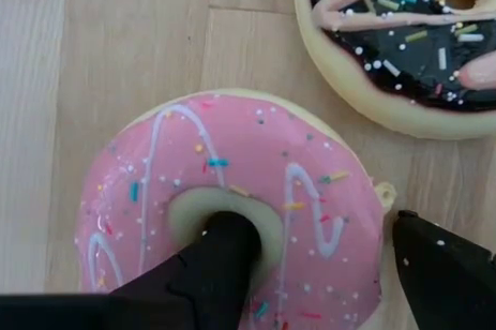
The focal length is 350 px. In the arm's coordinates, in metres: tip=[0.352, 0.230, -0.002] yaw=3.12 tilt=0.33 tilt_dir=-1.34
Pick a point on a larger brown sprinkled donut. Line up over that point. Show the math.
Larger brown sprinkled donut: pixel (459, 45)
Spot straight below the gripper: (322, 223)
Gap right in the image ≈ 0.028 m
Gap up in the image ≈ 0.046 m
Image right, in the arm's axes = (cos(yaw), sin(yaw)) = (cos(3.12), sin(3.12)) = (-1.000, 0.022)
Image up, in the arm's axes = (-sin(yaw), cos(yaw)) = (-0.022, -1.000)
Move = gap right × image right + gap up × image up = 0.028 × (-1.000, 0.022) + 0.046 × (-0.022, -1.000) = (-0.029, -0.045) m
New position = tip + move = (0.352, 0.230) + (-0.029, -0.045) = (0.323, 0.185) m
Length of the move = √((-0.029)² + (-0.045)²) = 0.054 m
Lined up before moving (within 0.02 m)? 0.054 ≥ 0.02, so no
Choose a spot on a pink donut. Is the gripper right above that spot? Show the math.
Pink donut: pixel (235, 206)
Spot straight below the gripper: (322, 223)
Gap right in the image ≈ -0.020 m
Gap up in the image ≈ 0.011 m
Image right, in the arm's axes = (cos(yaw), sin(yaw)) = (cos(3.12), sin(3.12)) = (-1.000, 0.022)
Image up, in the arm's axes = (-sin(yaw), cos(yaw)) = (-0.022, -1.000)
Move = gap right × image right + gap up × image up = -0.020 × (-1.000, 0.022) + 0.011 × (-0.022, -1.000) = (0.020, -0.011) m
New position = tip + move = (0.352, 0.230) + (0.020, -0.011) = (0.372, 0.219) m
Length of the move = √(0.020² + (-0.011)²) = 0.023 m
Lined up (within 0.02 m)? 0.023 ≥ 0.02, so no
